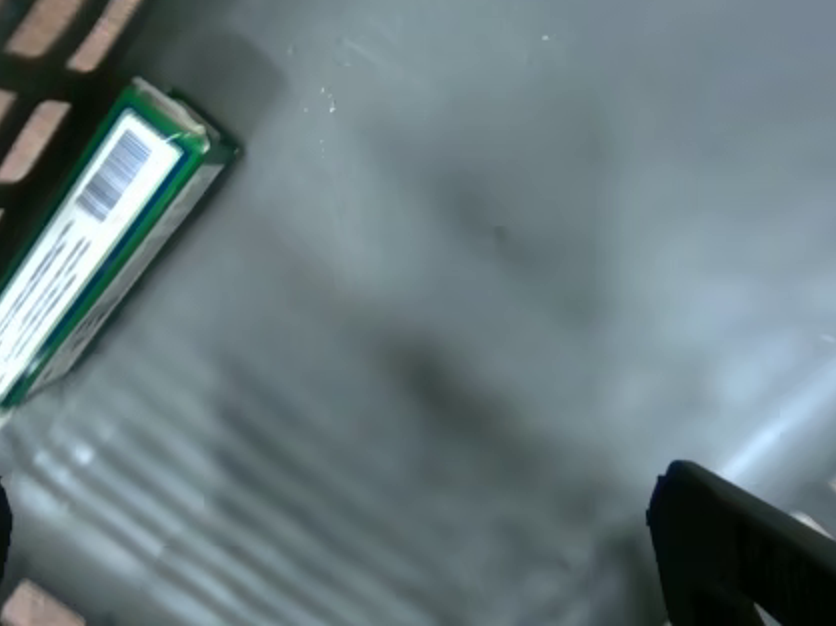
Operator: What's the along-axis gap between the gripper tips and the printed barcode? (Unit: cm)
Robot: 8.2 cm
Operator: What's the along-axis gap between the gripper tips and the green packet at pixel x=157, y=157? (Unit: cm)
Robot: 8.5 cm
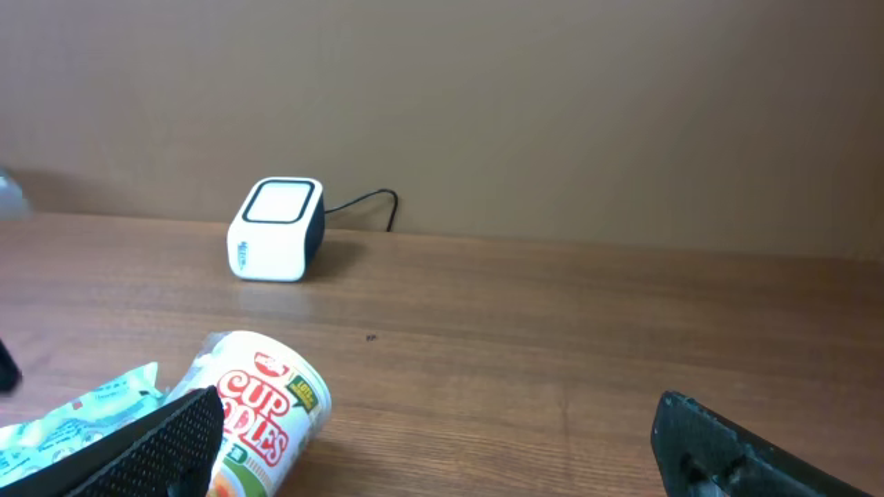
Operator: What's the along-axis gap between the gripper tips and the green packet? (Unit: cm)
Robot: 13.0 cm
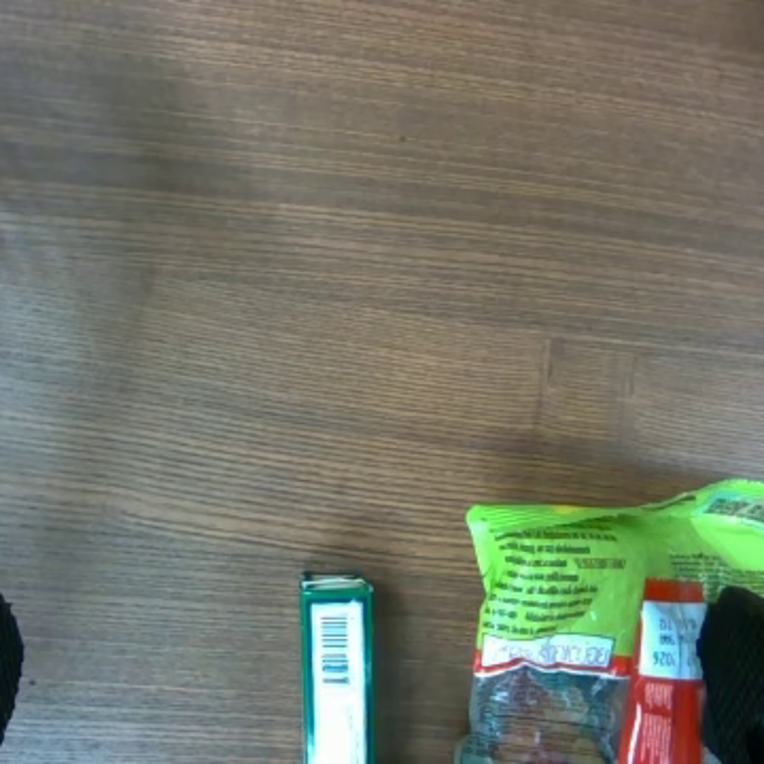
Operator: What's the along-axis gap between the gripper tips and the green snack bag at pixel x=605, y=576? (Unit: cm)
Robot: 11.6 cm
